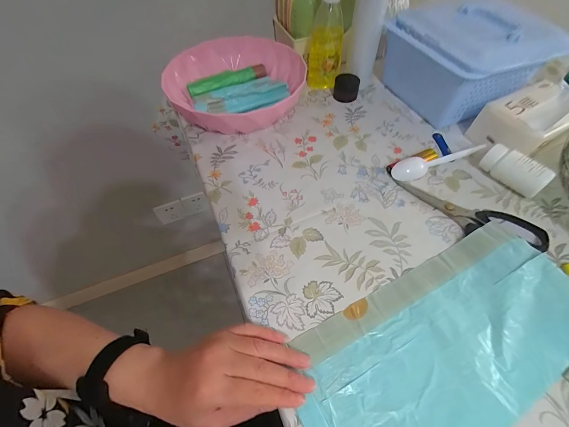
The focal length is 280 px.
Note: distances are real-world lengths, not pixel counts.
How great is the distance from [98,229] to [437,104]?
927 mm

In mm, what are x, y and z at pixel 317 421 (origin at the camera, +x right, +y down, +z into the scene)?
(29, 182, 246)

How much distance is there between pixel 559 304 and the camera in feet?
0.943

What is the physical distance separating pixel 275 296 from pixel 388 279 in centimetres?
12.9

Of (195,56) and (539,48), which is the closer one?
(539,48)

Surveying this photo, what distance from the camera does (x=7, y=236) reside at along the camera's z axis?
762 millimetres

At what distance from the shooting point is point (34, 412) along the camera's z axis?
24.9 cm

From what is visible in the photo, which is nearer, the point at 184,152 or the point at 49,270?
the point at 184,152

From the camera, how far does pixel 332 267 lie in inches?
13.01

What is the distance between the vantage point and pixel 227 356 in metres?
0.256

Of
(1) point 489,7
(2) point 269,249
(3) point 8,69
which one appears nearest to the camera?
(2) point 269,249

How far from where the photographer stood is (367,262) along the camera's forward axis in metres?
0.332

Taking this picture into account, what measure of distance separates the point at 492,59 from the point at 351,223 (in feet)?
0.948

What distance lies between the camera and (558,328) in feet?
0.912

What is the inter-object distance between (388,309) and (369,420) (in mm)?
102

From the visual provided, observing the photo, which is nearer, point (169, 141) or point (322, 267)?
point (322, 267)

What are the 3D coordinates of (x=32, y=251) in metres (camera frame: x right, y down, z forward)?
(-0.730, 0.110, 0.817)

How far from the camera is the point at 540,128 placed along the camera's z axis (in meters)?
0.363

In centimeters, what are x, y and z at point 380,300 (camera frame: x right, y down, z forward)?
(10.4, 9.4, 30.5)

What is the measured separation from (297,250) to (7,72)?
70.6cm

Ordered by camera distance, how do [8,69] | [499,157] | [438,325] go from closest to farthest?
[438,325] → [499,157] → [8,69]

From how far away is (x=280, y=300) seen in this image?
1.010ft

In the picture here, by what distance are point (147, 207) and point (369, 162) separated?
26.94 inches
